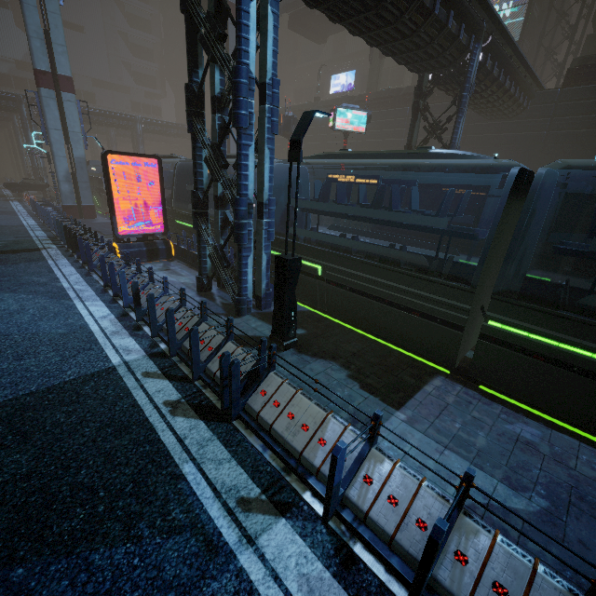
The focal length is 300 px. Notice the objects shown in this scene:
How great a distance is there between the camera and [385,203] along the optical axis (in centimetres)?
1584

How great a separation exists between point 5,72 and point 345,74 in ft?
233

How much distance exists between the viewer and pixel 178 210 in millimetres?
16953

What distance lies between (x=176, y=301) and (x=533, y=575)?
8596 millimetres

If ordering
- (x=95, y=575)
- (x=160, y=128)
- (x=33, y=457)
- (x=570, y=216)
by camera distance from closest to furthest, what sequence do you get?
(x=95, y=575), (x=33, y=457), (x=570, y=216), (x=160, y=128)

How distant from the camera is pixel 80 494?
4.11 meters

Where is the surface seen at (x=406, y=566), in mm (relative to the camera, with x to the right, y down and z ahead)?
(1250, 3096, 3434)

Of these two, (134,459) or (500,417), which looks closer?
(134,459)

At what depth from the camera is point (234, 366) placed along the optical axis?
5.06m

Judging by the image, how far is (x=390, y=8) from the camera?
1084cm

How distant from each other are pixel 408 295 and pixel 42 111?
28.8m

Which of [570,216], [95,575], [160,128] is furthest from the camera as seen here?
[160,128]

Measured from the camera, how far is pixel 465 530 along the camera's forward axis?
338 centimetres

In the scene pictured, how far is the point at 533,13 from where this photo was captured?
30000mm

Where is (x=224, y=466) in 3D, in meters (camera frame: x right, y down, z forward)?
(-1.14, 2.63, 4.66)

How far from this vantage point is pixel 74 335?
792 centimetres

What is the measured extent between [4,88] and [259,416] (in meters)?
96.0

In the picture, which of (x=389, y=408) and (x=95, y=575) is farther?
(x=389, y=408)

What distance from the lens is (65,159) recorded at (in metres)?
23.0

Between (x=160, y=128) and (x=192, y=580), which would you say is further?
(x=160, y=128)

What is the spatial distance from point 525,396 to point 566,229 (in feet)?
80.7

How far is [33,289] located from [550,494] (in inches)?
591

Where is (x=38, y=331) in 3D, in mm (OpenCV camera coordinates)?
(-6976, 889, 8016)
